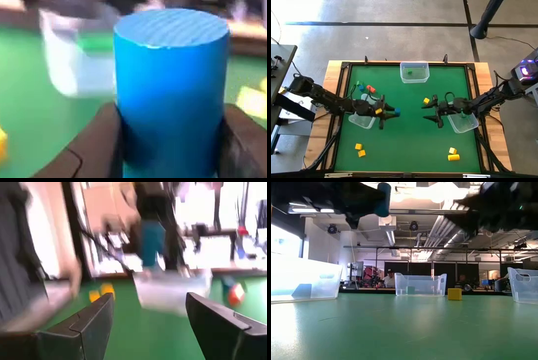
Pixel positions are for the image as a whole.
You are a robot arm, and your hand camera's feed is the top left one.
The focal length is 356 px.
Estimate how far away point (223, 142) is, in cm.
9.1
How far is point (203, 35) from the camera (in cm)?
8.5
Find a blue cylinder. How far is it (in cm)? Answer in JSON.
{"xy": [171, 119], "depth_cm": 8.6}
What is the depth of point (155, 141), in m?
0.089
